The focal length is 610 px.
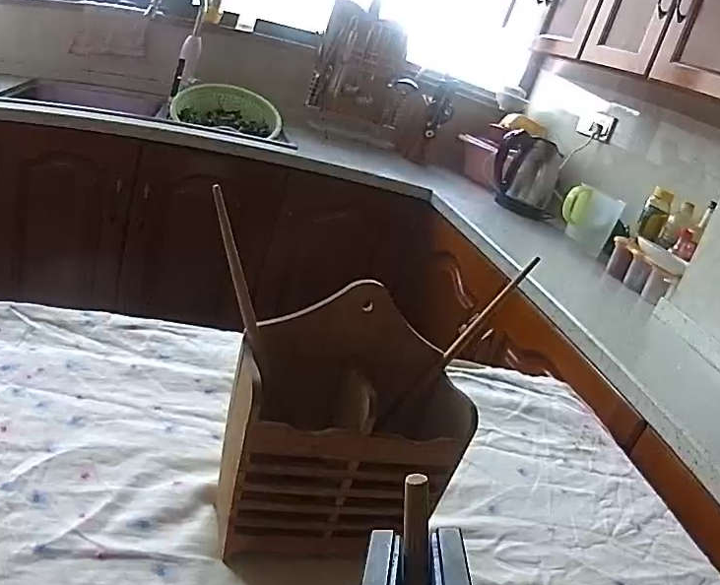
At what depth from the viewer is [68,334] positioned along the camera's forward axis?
0.56m

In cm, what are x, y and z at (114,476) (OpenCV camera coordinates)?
(-18.5, 13.0, 41.2)

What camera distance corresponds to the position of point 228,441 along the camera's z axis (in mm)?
393

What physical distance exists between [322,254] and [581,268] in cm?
63.8

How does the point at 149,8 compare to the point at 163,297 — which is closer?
the point at 163,297

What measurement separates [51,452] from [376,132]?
1582mm

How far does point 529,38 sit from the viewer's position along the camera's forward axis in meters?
1.75

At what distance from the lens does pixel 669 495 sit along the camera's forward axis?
663 mm

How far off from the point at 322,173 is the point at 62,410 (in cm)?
108.0

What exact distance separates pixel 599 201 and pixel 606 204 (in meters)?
0.02

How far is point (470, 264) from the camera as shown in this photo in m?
1.29

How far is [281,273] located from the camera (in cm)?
154.7

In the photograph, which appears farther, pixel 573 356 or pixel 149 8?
pixel 149 8

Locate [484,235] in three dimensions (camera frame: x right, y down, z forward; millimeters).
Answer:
(257, -122, 1257)

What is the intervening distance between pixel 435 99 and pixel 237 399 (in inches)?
63.18

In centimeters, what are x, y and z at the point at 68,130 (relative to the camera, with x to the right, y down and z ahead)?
(-66.9, -39.3, 126.0)

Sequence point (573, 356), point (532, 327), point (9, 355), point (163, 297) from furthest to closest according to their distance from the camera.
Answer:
point (163, 297) → point (532, 327) → point (573, 356) → point (9, 355)

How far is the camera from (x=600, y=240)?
4.823ft

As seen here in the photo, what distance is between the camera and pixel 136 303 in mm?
1499

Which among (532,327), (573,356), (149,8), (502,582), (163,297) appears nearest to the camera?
(502,582)

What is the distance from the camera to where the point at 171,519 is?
0.39 metres

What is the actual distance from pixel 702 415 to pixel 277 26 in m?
1.72

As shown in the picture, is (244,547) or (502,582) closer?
(244,547)
